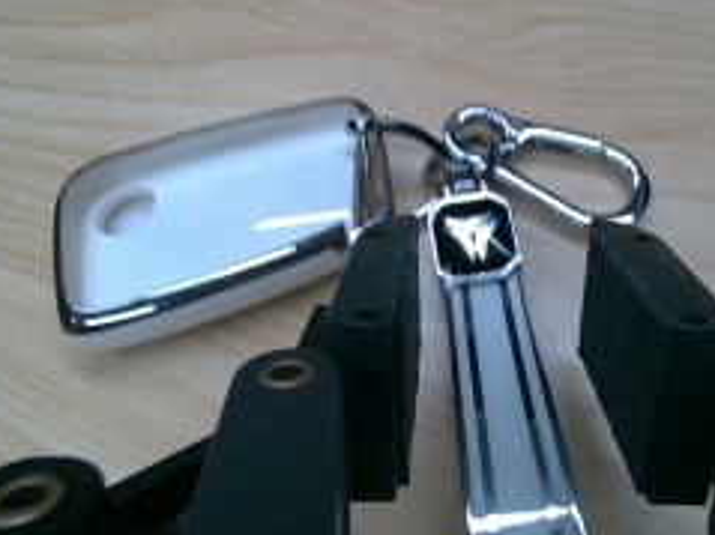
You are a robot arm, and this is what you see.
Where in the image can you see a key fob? (210, 219)
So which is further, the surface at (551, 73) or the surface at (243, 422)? I think the surface at (551, 73).
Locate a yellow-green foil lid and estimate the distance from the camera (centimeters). I can't find the yellow-green foil lid in this picture.
